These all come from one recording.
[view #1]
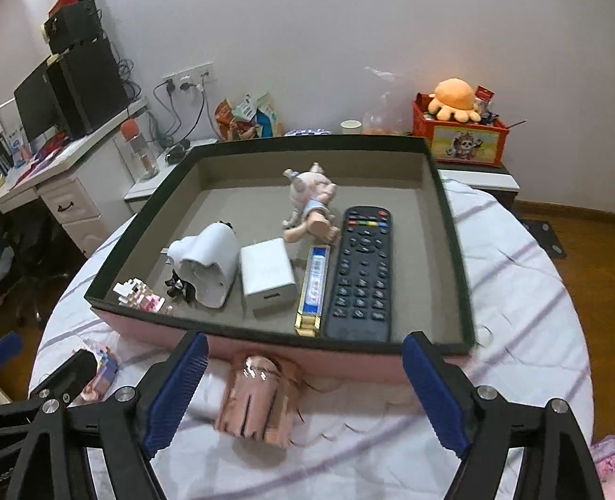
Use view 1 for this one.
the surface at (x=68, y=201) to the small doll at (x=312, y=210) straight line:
42.2 in
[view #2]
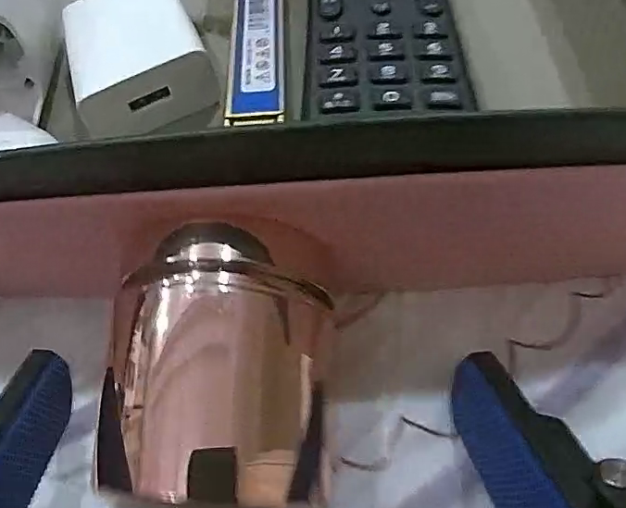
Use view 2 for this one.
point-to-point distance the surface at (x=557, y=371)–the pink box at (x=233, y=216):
3.2 in
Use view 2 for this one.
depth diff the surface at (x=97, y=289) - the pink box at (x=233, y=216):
1.3 in
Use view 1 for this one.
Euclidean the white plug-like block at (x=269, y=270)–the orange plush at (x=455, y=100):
36.2 in
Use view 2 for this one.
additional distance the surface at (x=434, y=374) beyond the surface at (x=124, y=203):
1.0 in
